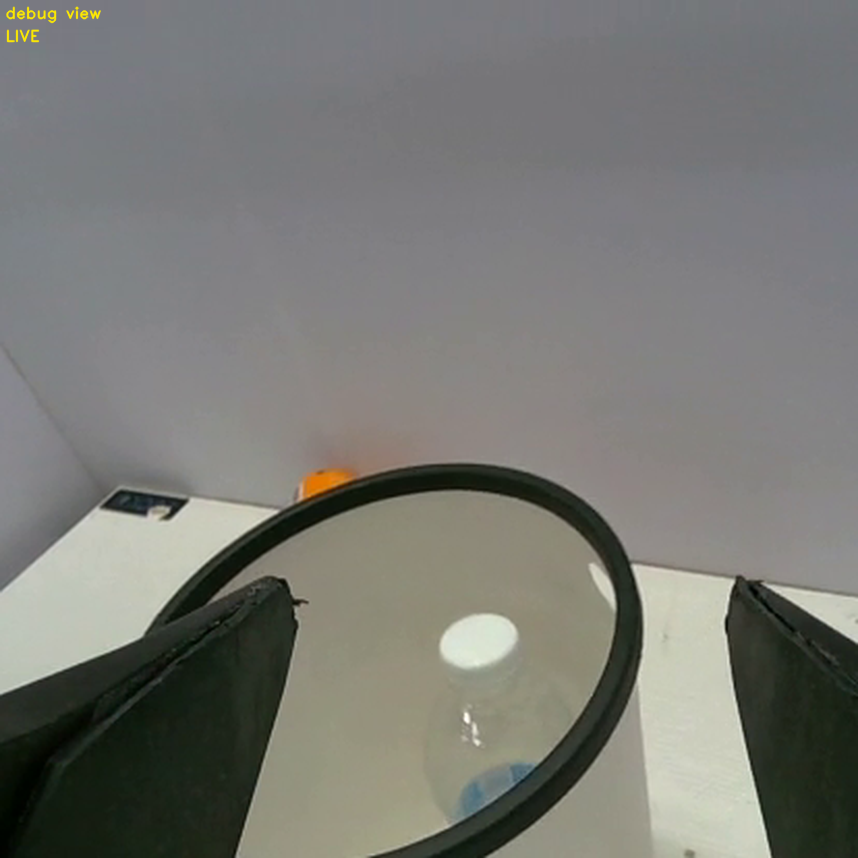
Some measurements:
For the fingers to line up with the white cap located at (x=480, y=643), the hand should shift 0.7 in left.
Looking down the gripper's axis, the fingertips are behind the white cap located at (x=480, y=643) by 2.8 in.
